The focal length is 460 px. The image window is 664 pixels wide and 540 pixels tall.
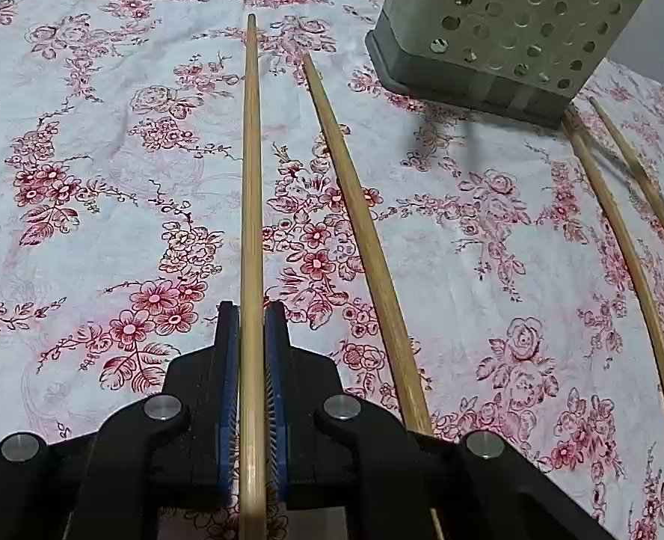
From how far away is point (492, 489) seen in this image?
0.209 feet

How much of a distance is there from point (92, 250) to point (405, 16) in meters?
0.18

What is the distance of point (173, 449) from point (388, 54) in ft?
0.70

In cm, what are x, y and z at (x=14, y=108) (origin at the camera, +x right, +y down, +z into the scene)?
(-12.6, -6.2, 14.4)

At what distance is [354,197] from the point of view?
170 mm

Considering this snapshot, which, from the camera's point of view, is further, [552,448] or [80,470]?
[552,448]

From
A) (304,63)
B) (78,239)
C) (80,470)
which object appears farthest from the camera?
(304,63)

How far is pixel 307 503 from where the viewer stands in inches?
2.75

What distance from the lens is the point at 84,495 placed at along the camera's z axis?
54 mm

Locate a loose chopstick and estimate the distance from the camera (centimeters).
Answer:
[357,226], 16.5 centimeters

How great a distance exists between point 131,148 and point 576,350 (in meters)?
0.19

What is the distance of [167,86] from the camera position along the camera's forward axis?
0.18 meters

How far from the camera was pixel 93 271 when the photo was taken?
0.12 meters

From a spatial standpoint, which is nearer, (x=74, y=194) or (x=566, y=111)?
(x=74, y=194)

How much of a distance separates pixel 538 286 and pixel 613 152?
0.17m

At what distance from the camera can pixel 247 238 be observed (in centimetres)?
14.3

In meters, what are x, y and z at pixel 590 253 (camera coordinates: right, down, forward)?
(0.129, -0.004, 0.203)

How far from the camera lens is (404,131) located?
0.20m
